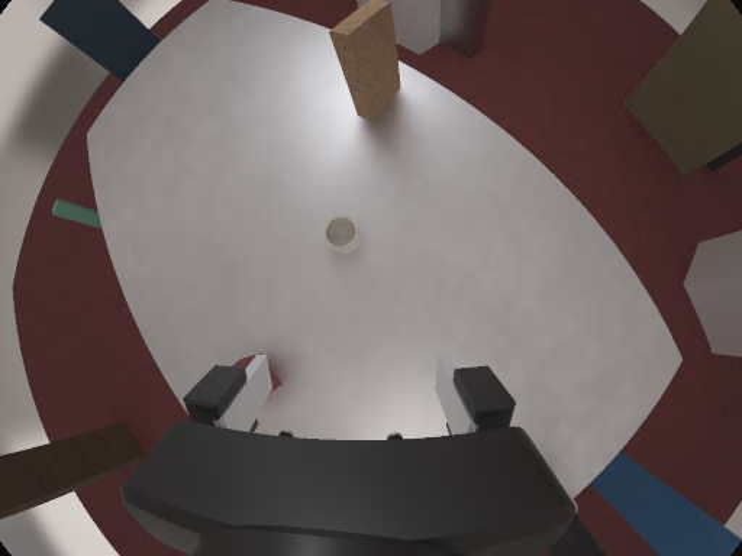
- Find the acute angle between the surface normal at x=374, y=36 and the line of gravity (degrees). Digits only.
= 90
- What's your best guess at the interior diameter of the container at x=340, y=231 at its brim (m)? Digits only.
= 0.039
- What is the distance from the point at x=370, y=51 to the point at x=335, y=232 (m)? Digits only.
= 0.250
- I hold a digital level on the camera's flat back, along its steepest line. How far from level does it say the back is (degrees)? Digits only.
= 10
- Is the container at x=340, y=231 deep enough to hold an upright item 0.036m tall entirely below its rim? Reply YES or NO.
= NO
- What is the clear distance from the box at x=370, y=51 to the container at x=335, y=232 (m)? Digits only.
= 0.169
